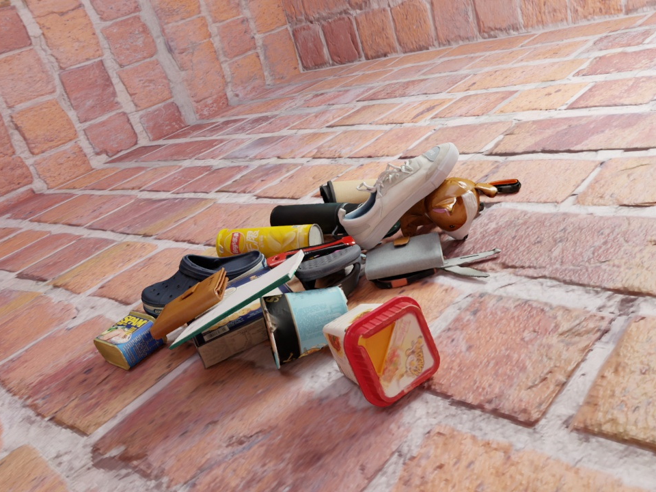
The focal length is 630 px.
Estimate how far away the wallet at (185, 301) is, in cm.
104.0
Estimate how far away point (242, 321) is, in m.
1.045
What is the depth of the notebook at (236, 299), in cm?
94.5
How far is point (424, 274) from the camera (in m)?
1.044
